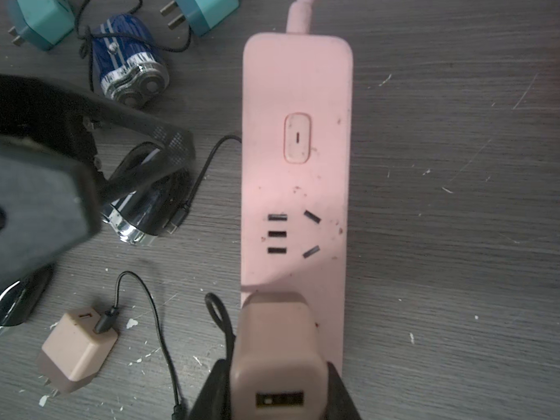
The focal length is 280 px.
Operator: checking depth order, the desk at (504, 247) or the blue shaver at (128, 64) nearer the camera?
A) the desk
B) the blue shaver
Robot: A
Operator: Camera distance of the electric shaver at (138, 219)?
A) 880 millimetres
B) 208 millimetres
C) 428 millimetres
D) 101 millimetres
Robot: B
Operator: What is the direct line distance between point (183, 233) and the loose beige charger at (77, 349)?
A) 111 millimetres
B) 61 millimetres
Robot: A
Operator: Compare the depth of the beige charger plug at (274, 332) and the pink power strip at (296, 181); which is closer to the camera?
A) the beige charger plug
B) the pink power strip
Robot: A
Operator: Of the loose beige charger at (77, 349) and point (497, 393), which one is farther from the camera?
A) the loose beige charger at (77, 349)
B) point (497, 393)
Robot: A
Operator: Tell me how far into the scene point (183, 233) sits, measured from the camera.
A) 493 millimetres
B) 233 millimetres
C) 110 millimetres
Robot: B
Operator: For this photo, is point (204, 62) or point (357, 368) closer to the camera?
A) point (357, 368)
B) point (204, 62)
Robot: A
